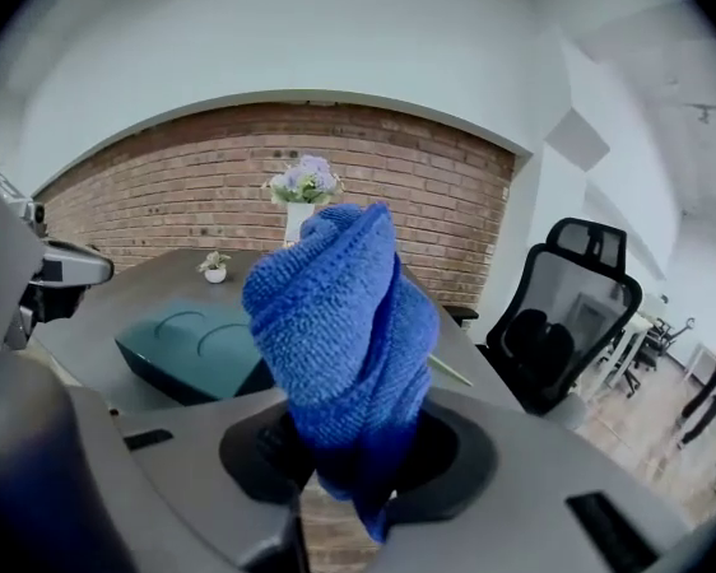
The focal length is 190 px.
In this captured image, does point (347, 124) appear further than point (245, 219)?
No

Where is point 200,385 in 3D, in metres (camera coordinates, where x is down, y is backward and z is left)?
(0.100, -0.150, 0.159)

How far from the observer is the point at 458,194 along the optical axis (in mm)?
791

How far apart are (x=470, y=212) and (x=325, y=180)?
2.543ft

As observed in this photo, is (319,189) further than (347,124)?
No

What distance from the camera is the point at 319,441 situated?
64 mm

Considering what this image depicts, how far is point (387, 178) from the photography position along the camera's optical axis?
0.761m

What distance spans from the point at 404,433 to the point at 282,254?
8.5 cm

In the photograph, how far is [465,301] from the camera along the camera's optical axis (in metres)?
1.005

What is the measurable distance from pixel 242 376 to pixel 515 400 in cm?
39.8

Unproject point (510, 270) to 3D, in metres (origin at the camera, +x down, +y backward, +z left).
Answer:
(-0.078, -0.801, -0.748)

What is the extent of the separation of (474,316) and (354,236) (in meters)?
0.882

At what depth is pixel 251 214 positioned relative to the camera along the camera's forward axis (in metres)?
0.783

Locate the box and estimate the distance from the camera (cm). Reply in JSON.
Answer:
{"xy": [189, 341], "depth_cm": 19.9}

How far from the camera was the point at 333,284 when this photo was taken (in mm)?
60

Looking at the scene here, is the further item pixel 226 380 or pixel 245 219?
pixel 245 219

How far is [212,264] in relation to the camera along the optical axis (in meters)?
0.474

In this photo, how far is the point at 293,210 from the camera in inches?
18.24
